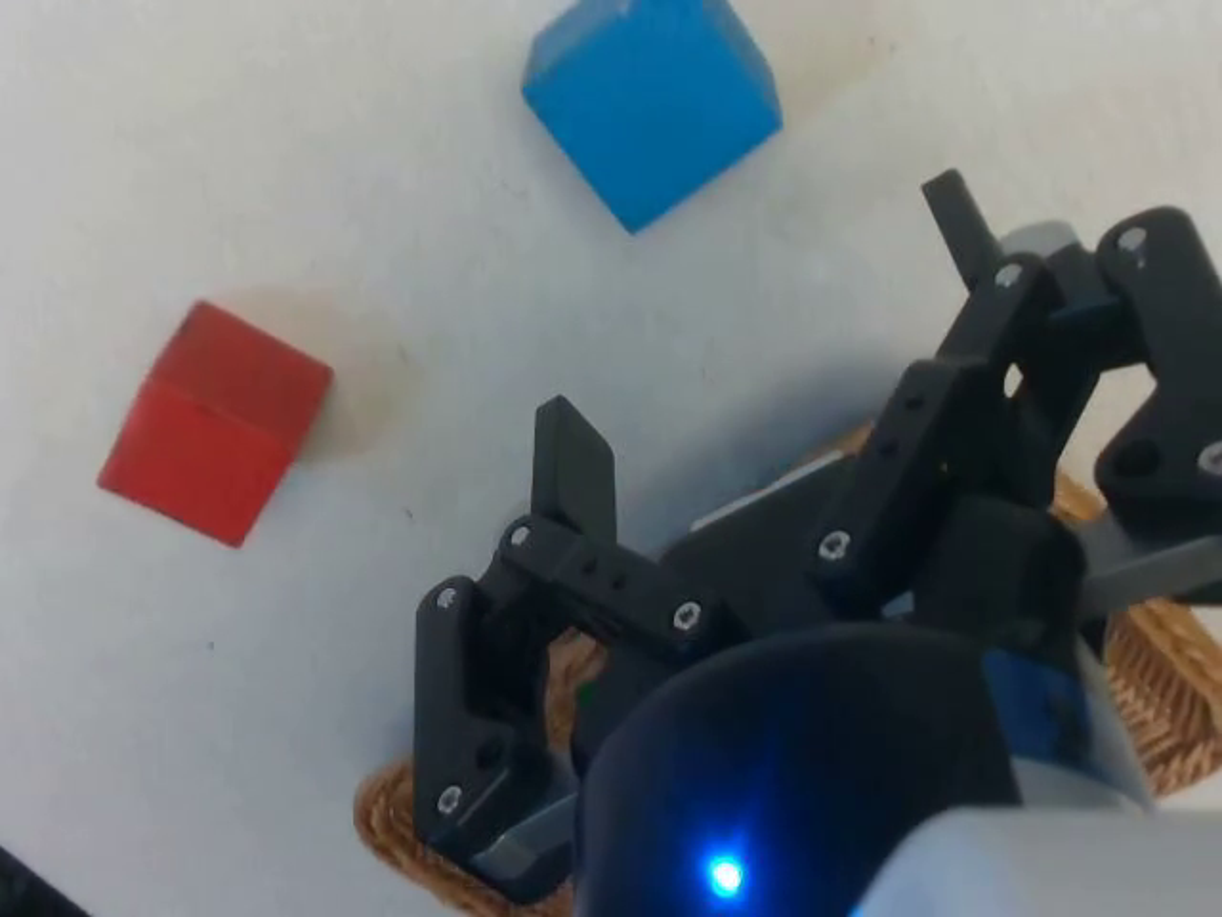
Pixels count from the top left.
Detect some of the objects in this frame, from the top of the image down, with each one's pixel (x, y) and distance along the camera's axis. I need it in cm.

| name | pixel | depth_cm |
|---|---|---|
| blue cube | [650, 100] | 29.2 |
| red cube | [209, 436] | 35.9 |
| brown wicker basket | [1163, 667] | 41.1 |

